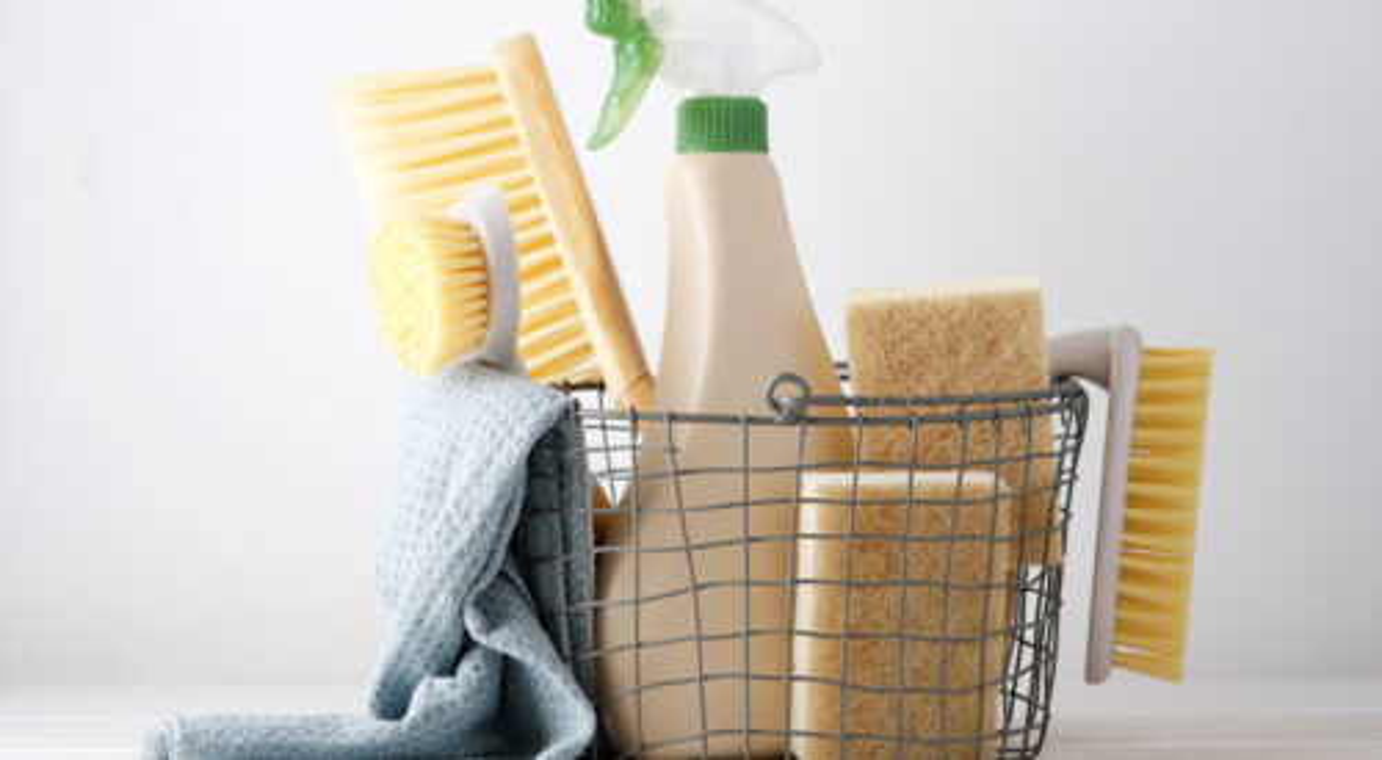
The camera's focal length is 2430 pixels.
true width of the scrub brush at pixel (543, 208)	88 mm
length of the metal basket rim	174 mm
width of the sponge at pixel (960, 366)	74 mm
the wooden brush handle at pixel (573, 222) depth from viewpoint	880 mm
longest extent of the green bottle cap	30 mm
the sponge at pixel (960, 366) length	107 mm
